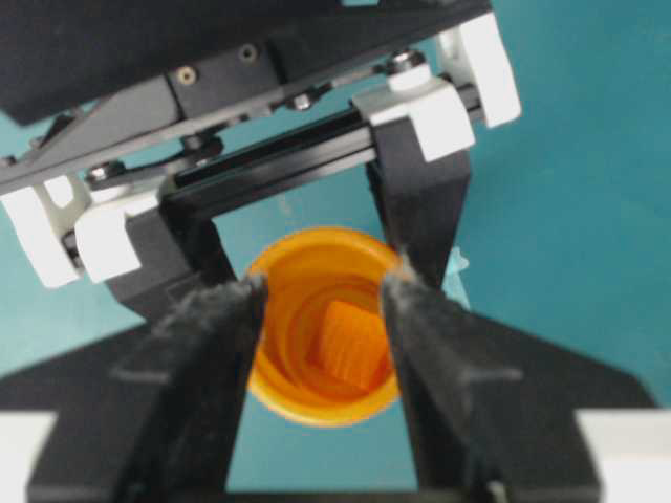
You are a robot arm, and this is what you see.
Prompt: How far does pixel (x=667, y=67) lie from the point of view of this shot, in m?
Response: 0.335

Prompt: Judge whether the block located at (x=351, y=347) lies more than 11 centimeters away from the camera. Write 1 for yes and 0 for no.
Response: 1

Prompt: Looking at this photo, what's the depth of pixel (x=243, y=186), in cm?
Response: 22.6

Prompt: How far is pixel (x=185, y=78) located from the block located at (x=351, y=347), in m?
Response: 0.096

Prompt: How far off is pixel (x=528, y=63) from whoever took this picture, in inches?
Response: 13.6

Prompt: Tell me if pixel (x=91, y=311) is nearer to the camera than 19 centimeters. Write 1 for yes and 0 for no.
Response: 0

